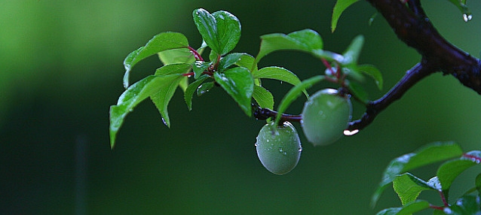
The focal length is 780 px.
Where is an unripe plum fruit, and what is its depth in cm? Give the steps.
Position in the image: (326, 116)
Endpoints: (312, 143), (337, 91)
Span in the image = √((337 − 312)² + (143 − 91)²) = 58 px
Physical span ≈ 3.0 cm
Depth = focal length × physical span ÷ span in the image = 780 × 3.0 ÷ 58 = 40.3 cm
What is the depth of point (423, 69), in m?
0.403
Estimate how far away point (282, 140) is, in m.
0.477
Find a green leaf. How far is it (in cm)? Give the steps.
Position in the image: (416, 162)
Endpoints: (372, 195), (454, 143)
Span in the image = √((454 − 372)² + (195 − 143)²) = 97 px
Physical span ≈ 4.7 cm
Depth = focal length × physical span ÷ span in the image = 780 × 4.7 ÷ 97 = 37.8 cm
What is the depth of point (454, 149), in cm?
37.9
